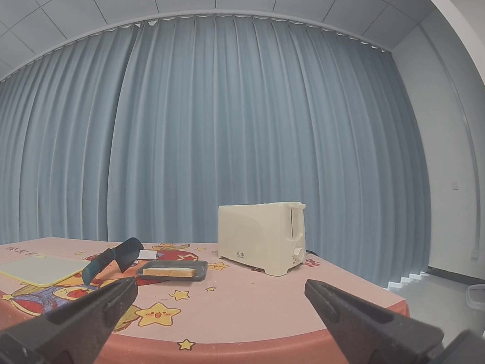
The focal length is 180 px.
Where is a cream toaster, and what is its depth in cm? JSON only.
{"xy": [265, 236], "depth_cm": 38.6}
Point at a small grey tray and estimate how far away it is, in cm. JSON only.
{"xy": [200, 266], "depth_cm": 42.8}
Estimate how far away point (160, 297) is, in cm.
28.0
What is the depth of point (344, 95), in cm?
131.3
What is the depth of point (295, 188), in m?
1.268
